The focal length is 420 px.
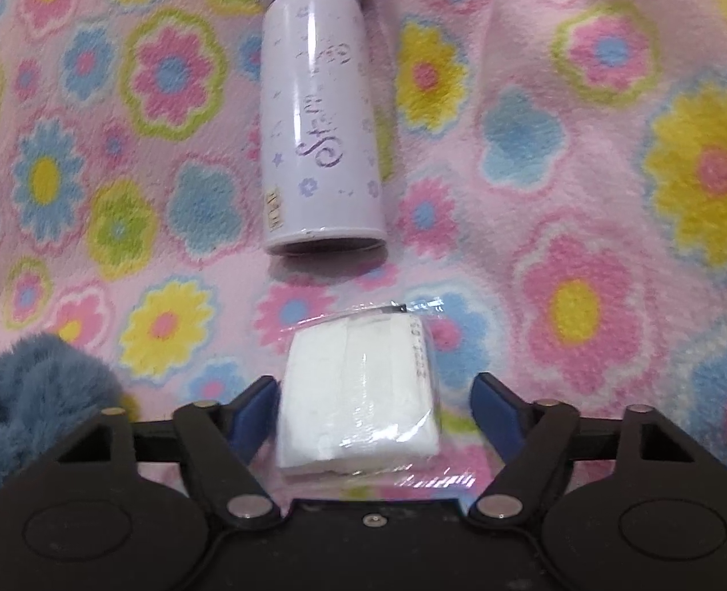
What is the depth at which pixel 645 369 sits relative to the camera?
115 mm

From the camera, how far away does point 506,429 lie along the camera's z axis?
101 millimetres

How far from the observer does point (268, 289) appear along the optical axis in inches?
8.37

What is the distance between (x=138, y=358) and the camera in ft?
0.602

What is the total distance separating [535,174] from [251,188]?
0.155 metres

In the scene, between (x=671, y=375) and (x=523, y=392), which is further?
(x=523, y=392)

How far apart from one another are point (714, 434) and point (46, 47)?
1.242 ft

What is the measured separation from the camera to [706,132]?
0.089 meters

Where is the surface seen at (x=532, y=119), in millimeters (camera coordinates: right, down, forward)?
(72, -75, 161)

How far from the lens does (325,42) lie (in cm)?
19.4

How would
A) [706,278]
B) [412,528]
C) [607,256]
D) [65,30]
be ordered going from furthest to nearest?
1. [65,30]
2. [607,256]
3. [706,278]
4. [412,528]

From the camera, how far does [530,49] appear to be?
15.4 centimetres

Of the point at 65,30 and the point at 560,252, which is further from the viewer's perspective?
the point at 65,30

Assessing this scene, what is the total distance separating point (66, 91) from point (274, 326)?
20.2cm

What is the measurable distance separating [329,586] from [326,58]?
218mm

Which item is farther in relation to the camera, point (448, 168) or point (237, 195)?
point (237, 195)

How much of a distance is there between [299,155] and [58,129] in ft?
0.548

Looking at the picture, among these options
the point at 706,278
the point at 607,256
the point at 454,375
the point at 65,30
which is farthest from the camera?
the point at 65,30

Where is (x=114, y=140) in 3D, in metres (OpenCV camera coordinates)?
(-0.150, -0.091, 0.212)

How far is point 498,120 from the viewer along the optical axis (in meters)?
0.179

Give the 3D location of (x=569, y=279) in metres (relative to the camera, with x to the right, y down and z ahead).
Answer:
(0.076, -0.005, 0.144)

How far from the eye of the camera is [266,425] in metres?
0.122
